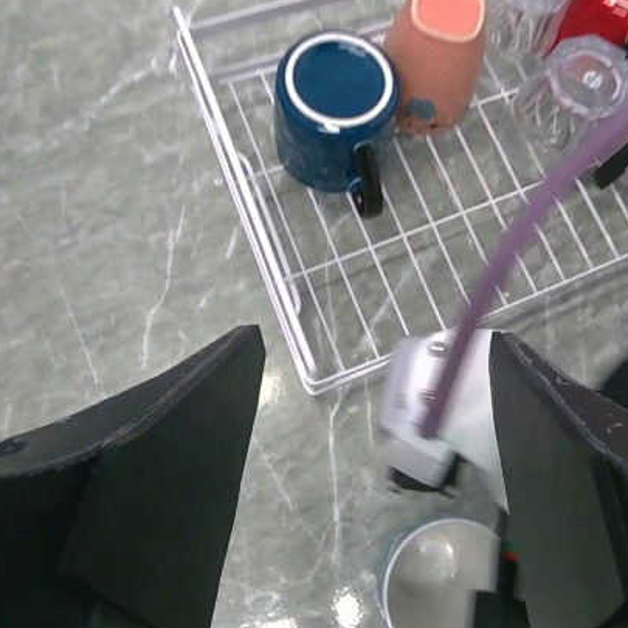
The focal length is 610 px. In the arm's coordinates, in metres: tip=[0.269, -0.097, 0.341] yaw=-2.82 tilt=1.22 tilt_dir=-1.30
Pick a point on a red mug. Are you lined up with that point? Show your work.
Red mug: pixel (627, 2)
Where the gripper would land, going straight down: (327, 436)
Gap right in the image ≈ 0.201 m
Gap up in the image ≈ 0.310 m
Image right, in the arm's axes = (cos(yaw), sin(yaw)) = (cos(-2.82), sin(-2.82)) = (-0.949, -0.316)
Image up, in the arm's axes = (-sin(yaw), cos(yaw)) = (0.316, -0.949)
Move = gap right × image right + gap up × image up = 0.201 × (-0.949, -0.316) + 0.310 × (0.316, -0.949) = (-0.093, -0.358) m
Target = tip + move = (0.269, -0.097) + (-0.093, -0.358) = (0.176, -0.455) m
Distance to move = √((-0.093)² + (-0.358)²) = 0.370 m
Lined up (within 0.02 m)? 0.370 ≥ 0.02, so no
